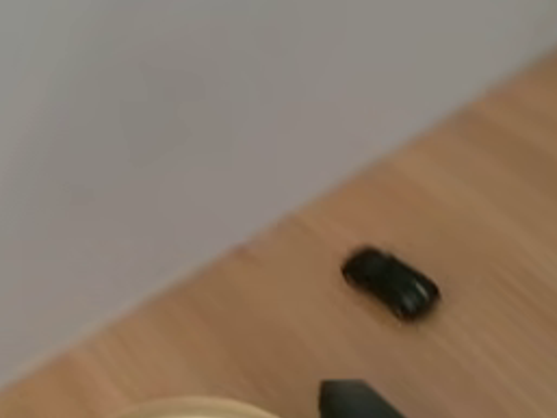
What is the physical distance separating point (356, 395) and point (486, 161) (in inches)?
19.60

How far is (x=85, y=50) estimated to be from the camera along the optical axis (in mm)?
450

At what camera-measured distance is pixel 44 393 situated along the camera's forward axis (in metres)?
0.516

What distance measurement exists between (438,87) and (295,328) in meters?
0.228

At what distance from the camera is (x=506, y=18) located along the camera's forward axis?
2.090 ft

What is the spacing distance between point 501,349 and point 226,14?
0.248 m

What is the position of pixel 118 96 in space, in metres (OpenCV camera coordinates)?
(-0.092, -0.064, 0.478)

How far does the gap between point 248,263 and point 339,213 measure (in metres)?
0.071

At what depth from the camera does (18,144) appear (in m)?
0.457

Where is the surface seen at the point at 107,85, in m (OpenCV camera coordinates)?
(-0.097, -0.070, 0.470)

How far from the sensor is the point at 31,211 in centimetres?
48.7

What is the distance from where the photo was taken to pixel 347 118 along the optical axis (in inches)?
23.59

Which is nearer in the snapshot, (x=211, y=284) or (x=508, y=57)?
(x=211, y=284)

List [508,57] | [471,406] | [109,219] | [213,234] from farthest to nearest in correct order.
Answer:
[508,57]
[213,234]
[109,219]
[471,406]

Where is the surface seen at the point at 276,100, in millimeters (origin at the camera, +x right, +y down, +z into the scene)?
(-2, -71, 551)

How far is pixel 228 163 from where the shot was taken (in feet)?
1.831

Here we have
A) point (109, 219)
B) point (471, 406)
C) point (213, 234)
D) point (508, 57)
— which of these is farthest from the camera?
point (508, 57)

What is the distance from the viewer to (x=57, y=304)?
54.2cm

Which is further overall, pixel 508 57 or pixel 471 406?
pixel 508 57

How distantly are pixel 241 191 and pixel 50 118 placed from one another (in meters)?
0.161

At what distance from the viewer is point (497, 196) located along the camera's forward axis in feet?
1.850
